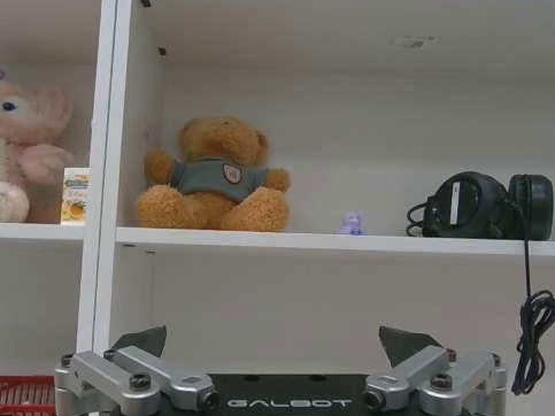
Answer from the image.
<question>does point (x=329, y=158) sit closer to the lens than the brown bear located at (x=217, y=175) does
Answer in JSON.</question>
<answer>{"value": false}</answer>
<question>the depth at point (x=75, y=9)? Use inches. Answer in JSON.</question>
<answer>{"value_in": 26}</answer>
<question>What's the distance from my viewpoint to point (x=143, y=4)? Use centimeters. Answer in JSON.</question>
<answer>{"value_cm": 65}</answer>
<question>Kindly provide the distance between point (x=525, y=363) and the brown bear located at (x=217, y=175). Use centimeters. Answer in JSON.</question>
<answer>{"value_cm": 47}</answer>
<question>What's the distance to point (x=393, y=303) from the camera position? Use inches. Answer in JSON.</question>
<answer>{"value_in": 31}</answer>
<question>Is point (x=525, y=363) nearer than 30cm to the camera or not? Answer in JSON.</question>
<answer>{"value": false}</answer>
